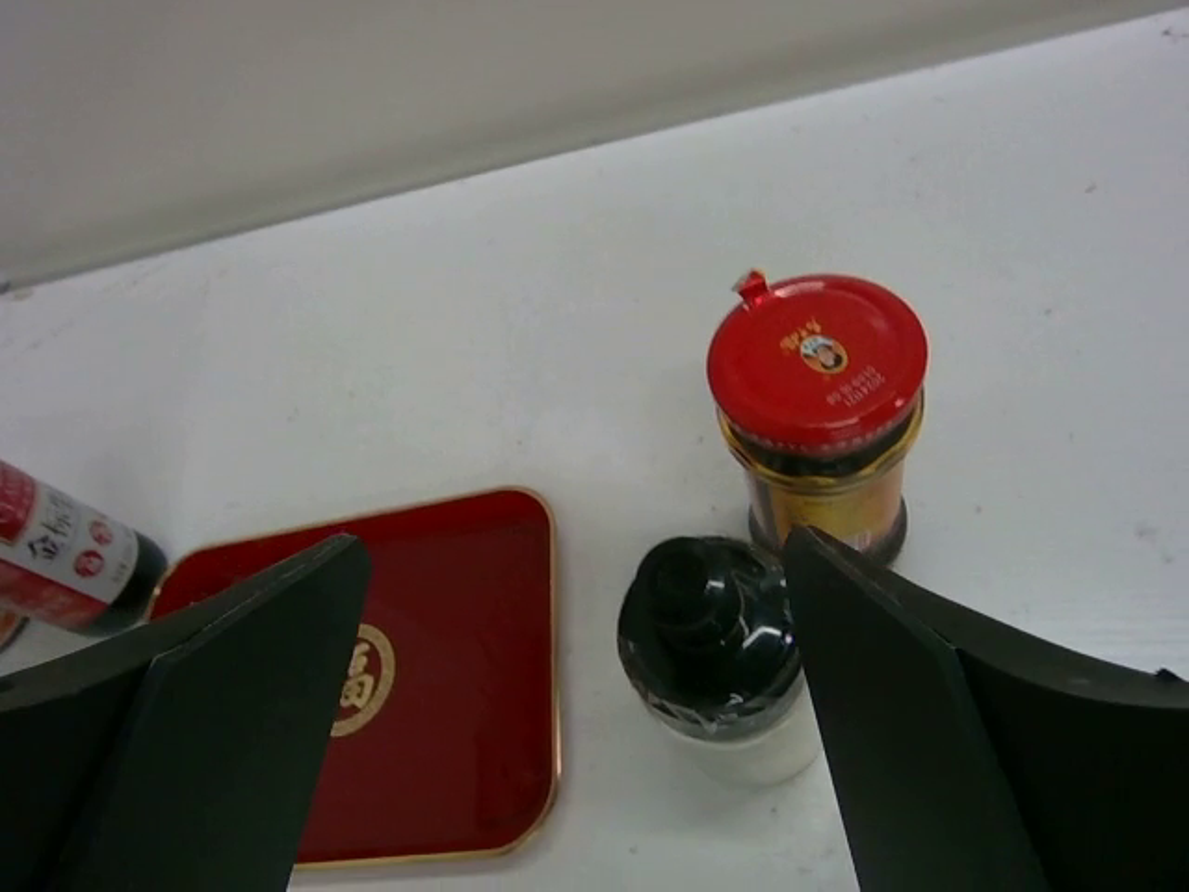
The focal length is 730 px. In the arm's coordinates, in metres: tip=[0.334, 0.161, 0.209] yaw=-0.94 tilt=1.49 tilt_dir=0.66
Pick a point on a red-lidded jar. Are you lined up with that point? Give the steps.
Red-lidded jar: at (814, 363)
Spot straight below the gripper: (660, 664)
Offset right in the picture ≈ 0.058 m
Offset up in the picture ≈ 0.079 m
Picture right, in the arm's axes = (cos(yaw), sin(yaw)) = (cos(-0.94), sin(-0.94)) = (0.590, -0.808)
Picture up, in the arm's axes = (-sin(yaw), cos(yaw)) = (0.808, 0.590)
Move = offset right * picture right + offset up * picture up = 0.058 * (0.590, -0.808) + 0.079 * (0.808, 0.590) = (0.098, 0.000) m
Target = tip + move = (0.334, 0.161) + (0.098, 0.000) = (0.432, 0.161) m
Length of the move = sqrt(0.098^2 + 0.000^2) = 0.098 m
Lined up (within 0.02 m)? 0.098 >= 0.02, so no
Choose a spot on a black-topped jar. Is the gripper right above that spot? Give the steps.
Black-topped jar: at (708, 642)
Spot straight below the gripper: (660, 664)
Offset right in the picture ≈ 0.016 m
Offset up in the picture ≈ 0.001 m
Picture right, in the arm's axes = (cos(yaw), sin(yaw)) = (cos(-0.94), sin(-0.94)) = (0.590, -0.808)
Picture up, in the arm's axes = (-sin(yaw), cos(yaw)) = (0.808, 0.590)
Move = offset right * picture right + offset up * picture up = 0.016 * (0.590, -0.808) + 0.001 * (0.808, 0.590) = (0.010, -0.012) m
Target = tip + move = (0.334, 0.161) + (0.010, -0.012) = (0.344, 0.149) m
Length of the move = sqrt(0.010^2 + (-0.012)^2) = 0.016 m
Lined up (within 0.02 m)? 0.016 < 0.02, so yes
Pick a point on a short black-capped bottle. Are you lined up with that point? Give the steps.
Short black-capped bottle: at (80, 571)
Spot straight below the gripper: (660, 664)
Offset right in the picture ≈ -0.324 m
Offset up in the picture ≈ 0.102 m
Picture right, in the arm's axes = (cos(yaw), sin(yaw)) = (cos(-0.94), sin(-0.94)) = (0.590, -0.808)
Picture up, in the arm's axes = (-sin(yaw), cos(yaw)) = (0.808, 0.590)
Move = offset right * picture right + offset up * picture up = -0.324 * (0.590, -0.808) + 0.102 * (0.808, 0.590) = (-0.109, 0.322) m
Target = tip + move = (0.334, 0.161) + (-0.109, 0.322) = (0.225, 0.483) m
Length of the move = sqrt((-0.109)^2 + 0.322^2) = 0.340 m
Lined up (within 0.02 m)? 0.340 >= 0.02, so no
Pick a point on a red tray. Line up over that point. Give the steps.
Red tray: at (443, 757)
Spot straight below the gripper: (660, 664)
Offset right in the picture ≈ -0.127 m
Offset up in the picture ≈ 0.007 m, after correcting for the viewing angle (in raw pixels, the point is below the landing spot)
Picture right, in the arm's axes = (cos(yaw), sin(yaw)) = (cos(-0.94), sin(-0.94)) = (0.590, -0.808)
Picture up, in the arm's axes = (-sin(yaw), cos(yaw)) = (0.808, 0.590)
Move = offset right * picture right + offset up * picture up = -0.127 * (0.590, -0.808) + 0.007 * (0.808, 0.590) = (-0.069, 0.107) m
Target = tip + move = (0.334, 0.161) + (-0.069, 0.107) = (0.265, 0.268) m
Length of the move = sqrt((-0.069)^2 + 0.107^2) = 0.127 m
Lined up already (within 0.02 m)? 0.127 >= 0.02, so no
